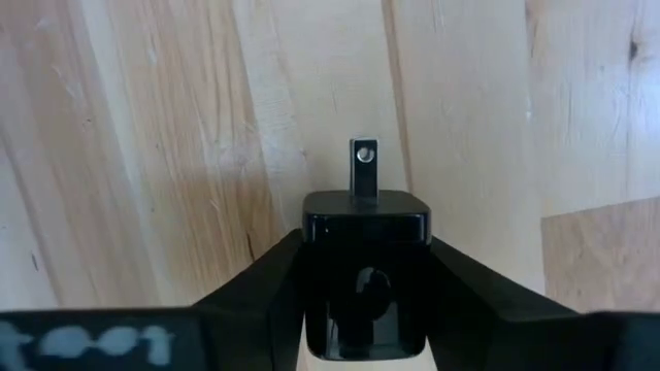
depth at the metal prong at (363,167) (m) = 0.090
the spot at pixel (501,263) z-depth (m) = 0.110
the spot at pixel (168,206) depth (m) = 0.100
the spot at pixel (244,96) camera range (m) = 0.095
lens-to-spot at pixel (474,347) distance (m) = 0.064
